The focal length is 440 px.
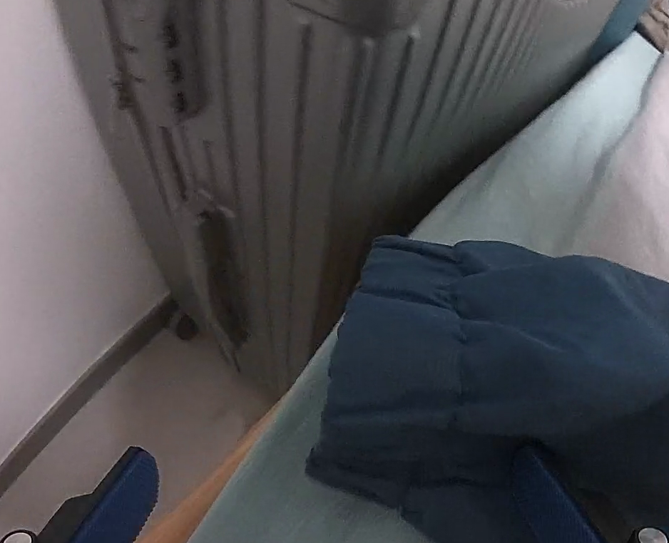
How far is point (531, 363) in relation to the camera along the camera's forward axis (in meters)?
0.096

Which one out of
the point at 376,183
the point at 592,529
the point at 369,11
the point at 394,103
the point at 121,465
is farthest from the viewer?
the point at 376,183

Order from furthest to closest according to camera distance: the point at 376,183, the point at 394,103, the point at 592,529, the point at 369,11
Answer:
the point at 376,183, the point at 394,103, the point at 369,11, the point at 592,529

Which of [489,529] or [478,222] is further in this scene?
[478,222]

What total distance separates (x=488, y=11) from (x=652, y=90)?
30.2 cm

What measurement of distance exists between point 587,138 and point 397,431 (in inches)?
10.20

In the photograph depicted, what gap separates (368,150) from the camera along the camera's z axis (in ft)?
0.581

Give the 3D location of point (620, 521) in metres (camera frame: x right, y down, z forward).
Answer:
(0.058, 0.048, 0.063)

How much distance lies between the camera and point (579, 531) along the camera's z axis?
0.065 metres

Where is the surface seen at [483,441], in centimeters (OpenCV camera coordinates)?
(3.8, 4.2, 10.0)

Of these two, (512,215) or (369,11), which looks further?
(512,215)

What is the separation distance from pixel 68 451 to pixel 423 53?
740 mm

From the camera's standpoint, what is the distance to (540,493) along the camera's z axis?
0.278 ft

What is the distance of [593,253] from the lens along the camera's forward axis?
0.195 m

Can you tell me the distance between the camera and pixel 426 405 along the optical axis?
0.101m

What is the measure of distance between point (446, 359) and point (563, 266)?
0.151 feet

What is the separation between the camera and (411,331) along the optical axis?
0.111m

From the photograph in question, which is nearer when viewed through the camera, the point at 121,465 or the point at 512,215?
the point at 121,465

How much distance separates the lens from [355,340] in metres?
0.111

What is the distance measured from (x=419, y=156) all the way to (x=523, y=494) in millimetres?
165

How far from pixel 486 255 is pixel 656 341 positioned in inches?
2.35

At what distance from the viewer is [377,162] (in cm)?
18.9

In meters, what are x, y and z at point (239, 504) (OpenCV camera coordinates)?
(-0.028, 0.068, 0.114)
